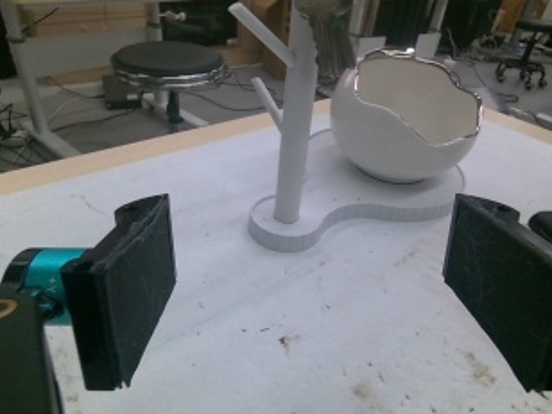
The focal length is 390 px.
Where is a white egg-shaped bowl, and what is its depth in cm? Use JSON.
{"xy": [382, 131], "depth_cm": 31.8}
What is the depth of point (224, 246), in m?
0.298
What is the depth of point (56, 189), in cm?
33.9
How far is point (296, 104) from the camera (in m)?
0.253
